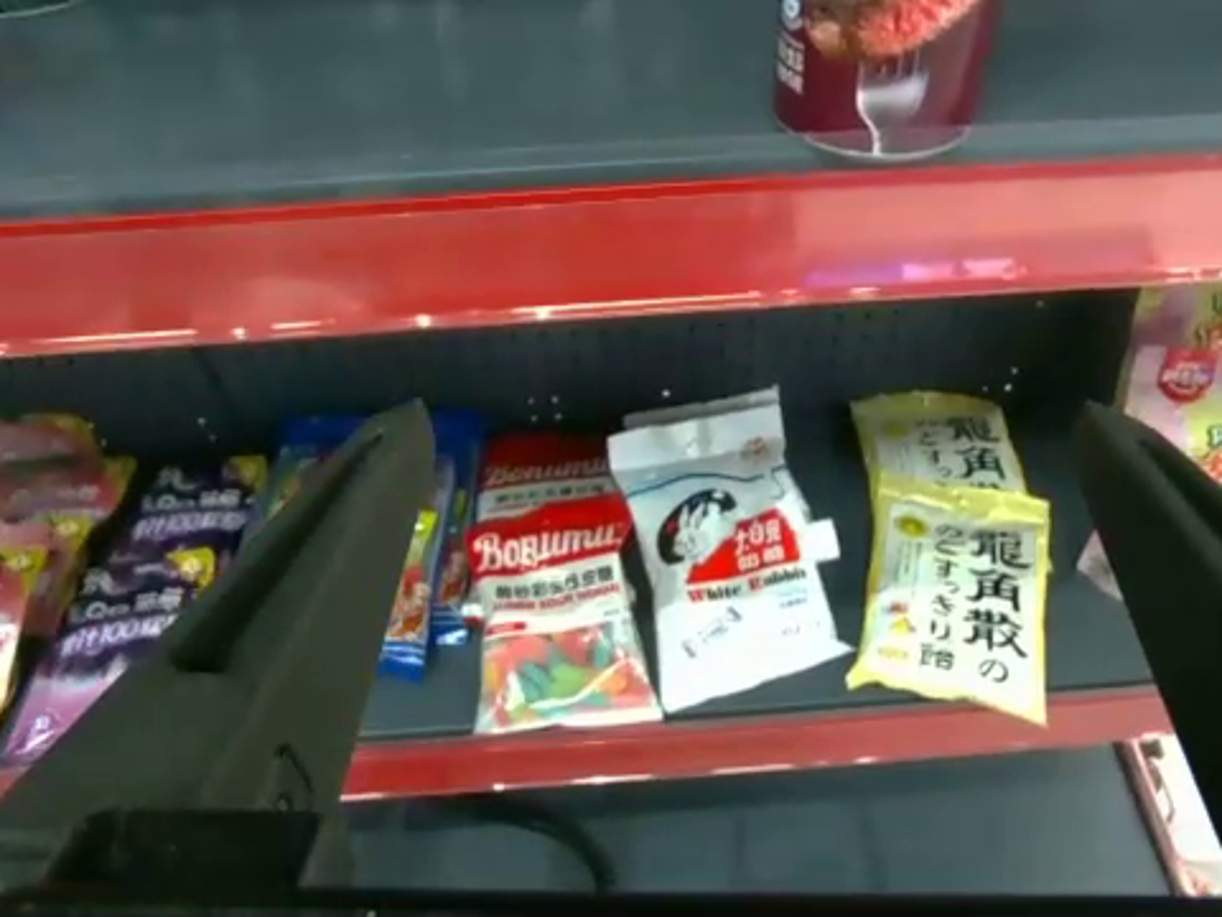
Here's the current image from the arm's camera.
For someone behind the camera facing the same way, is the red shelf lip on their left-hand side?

yes

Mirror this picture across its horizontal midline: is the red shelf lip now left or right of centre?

left

